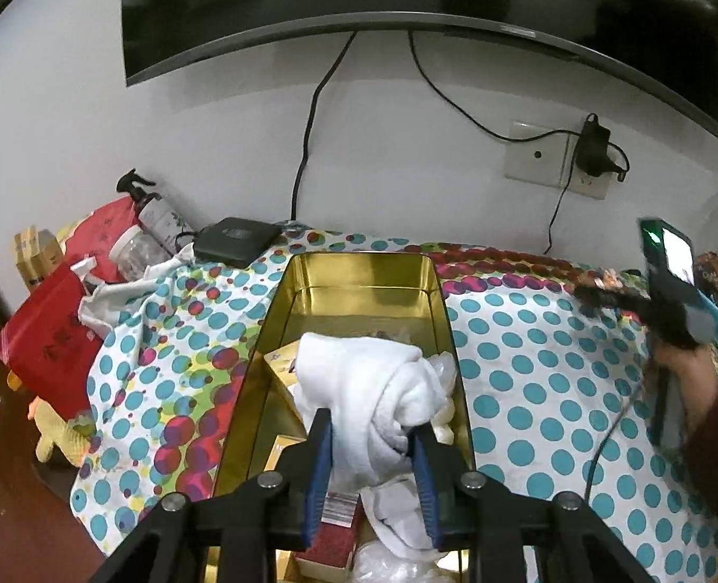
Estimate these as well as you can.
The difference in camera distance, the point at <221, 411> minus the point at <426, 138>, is -140 mm.
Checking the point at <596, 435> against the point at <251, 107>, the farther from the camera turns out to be the point at <251, 107>.
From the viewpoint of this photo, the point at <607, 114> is 298 mm away.
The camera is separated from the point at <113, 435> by 222 mm.
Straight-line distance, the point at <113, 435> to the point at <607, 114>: 699 mm.
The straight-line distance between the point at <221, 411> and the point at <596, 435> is 340 mm.
